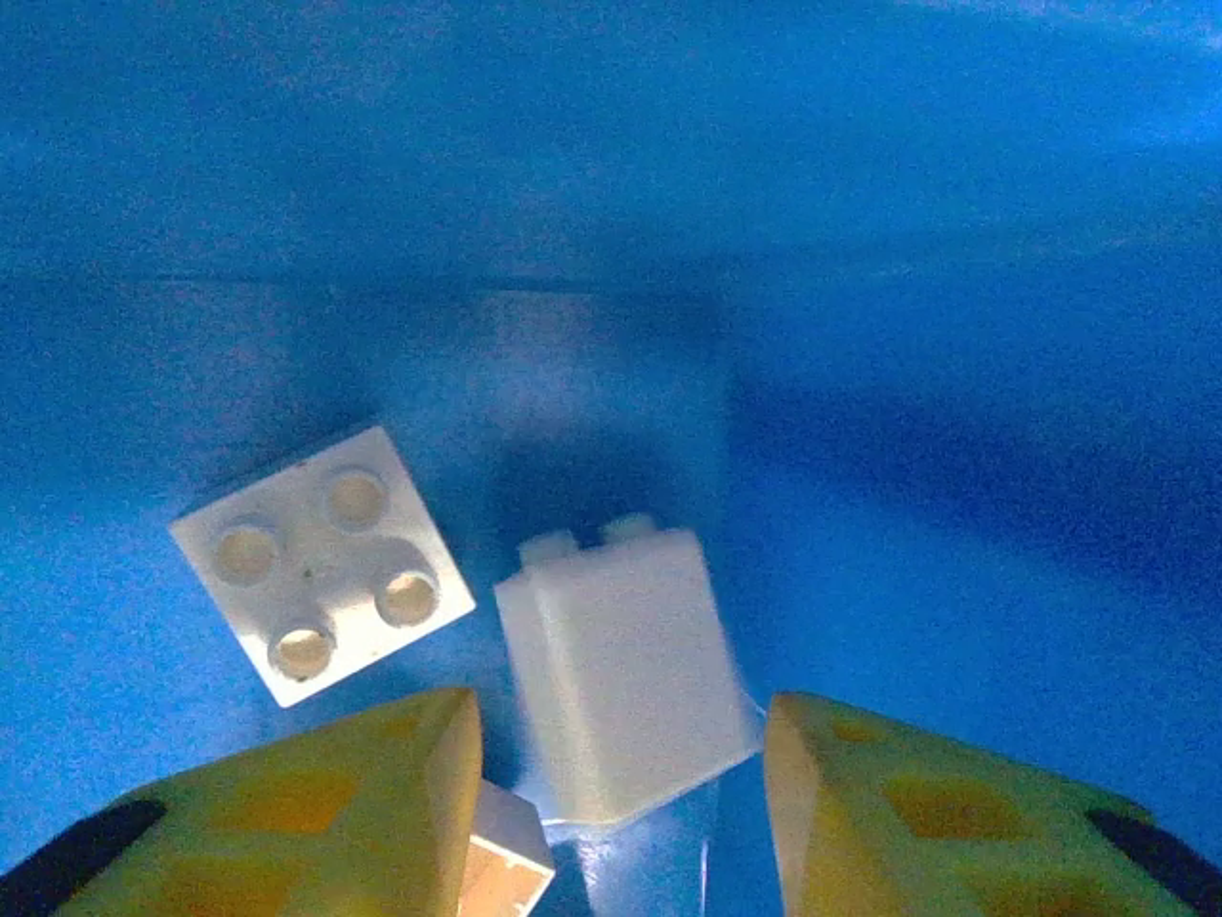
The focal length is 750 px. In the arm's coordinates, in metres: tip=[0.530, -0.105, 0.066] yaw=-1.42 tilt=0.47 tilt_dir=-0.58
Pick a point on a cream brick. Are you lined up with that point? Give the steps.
Cream brick: at (621, 669)
Going straight down, the gripper lands at: (588, 683)
Error right in the picture ≈ 0.005 m
Error up in the picture ≈ 0.001 m
Picture right, in the arm's axes = (cos(yaw), sin(yaw)) = (cos(-1.42), sin(-1.42)) = (0.150, -0.989)
Picture up, in the arm's axes = (-sin(yaw), cos(yaw)) = (0.989, 0.150)
Move = error right × picture right + error up × picture up = 0.005 × (0.150, -0.989) + 0.001 × (0.989, 0.150) = (0.002, -0.005) m
Goal = tip + move = (0.530, -0.105) + (0.002, -0.005) = (0.532, -0.110) m
Distance to move = √(0.002² + (-0.005)²) = 0.005 m
Lined up (within 0.02 m)? 0.005 < 0.02, so yes
